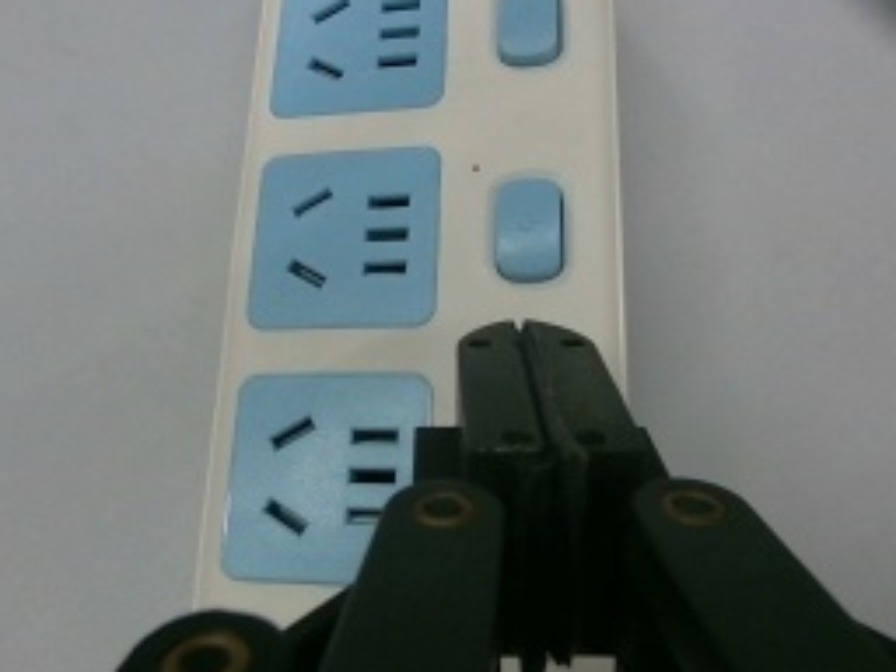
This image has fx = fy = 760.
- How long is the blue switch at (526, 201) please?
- 18 millimeters
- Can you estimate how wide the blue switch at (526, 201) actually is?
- 11 millimeters
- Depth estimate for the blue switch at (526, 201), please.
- 130 millimeters
